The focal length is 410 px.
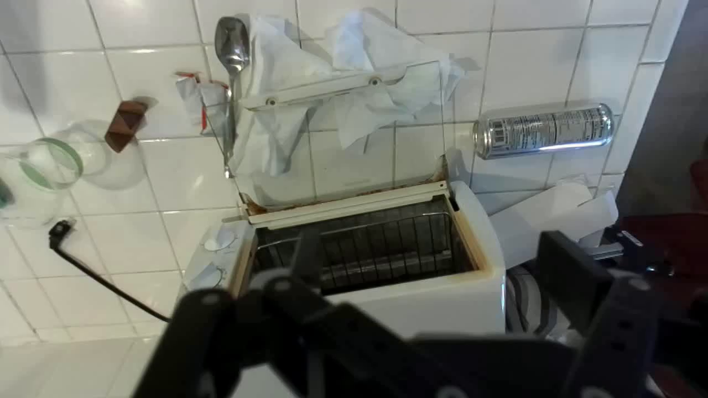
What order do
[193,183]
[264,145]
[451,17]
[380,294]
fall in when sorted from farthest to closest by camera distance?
[193,183], [264,145], [451,17], [380,294]

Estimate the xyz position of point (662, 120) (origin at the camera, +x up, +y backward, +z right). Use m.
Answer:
(0.256, -1.292, 0.977)

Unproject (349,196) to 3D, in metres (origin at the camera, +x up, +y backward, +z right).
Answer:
(0.006, -0.583, -0.008)

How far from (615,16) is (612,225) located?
0.316 metres

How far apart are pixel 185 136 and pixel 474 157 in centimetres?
38.6

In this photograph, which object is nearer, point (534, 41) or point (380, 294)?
point (380, 294)

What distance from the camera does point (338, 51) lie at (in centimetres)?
45.5

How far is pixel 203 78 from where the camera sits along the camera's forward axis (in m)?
0.486

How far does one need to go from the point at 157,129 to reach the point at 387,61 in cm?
30.0

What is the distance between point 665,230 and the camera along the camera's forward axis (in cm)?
139.7

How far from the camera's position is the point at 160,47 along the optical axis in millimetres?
465

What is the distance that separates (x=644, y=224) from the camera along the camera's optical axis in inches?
56.20

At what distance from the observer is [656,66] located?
509 millimetres

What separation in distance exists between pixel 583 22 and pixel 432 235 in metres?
0.323

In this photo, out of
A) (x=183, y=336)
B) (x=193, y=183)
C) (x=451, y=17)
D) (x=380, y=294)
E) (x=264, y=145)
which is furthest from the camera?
(x=193, y=183)

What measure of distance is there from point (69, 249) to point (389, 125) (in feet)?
1.672

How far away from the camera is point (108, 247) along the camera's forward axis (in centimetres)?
61.0

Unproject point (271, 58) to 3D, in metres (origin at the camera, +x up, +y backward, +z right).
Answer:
(0.165, -0.469, -0.097)

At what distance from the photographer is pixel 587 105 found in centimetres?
51.0

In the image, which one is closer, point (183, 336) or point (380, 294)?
point (183, 336)

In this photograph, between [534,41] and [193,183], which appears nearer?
[534,41]

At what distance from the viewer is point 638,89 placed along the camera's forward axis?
1.720 ft

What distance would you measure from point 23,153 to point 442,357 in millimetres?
593
